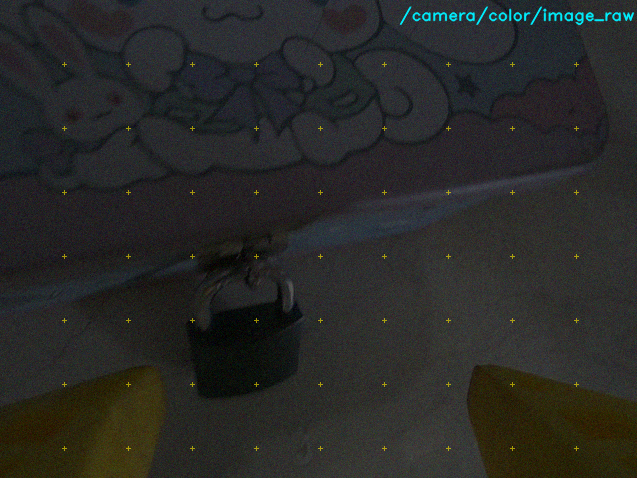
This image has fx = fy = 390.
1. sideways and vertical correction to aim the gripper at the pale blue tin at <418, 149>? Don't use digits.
right by two centimetres / up by six centimetres
